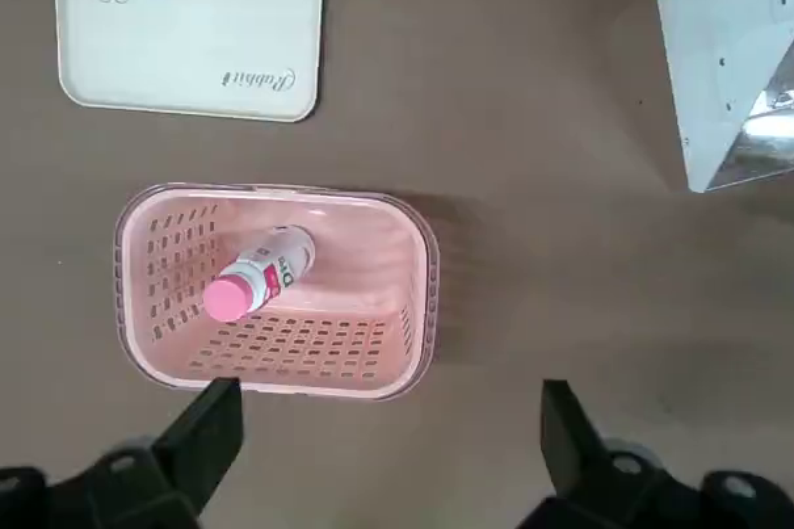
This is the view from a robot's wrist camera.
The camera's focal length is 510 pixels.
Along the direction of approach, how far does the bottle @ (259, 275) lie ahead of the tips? about 30.6 centimetres
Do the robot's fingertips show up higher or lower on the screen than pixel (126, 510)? higher
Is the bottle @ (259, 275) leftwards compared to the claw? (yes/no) yes
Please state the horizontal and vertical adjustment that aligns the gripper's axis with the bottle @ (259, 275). left: 14.7 centimetres; down: 3.8 centimetres
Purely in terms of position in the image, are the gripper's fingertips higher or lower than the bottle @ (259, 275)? lower
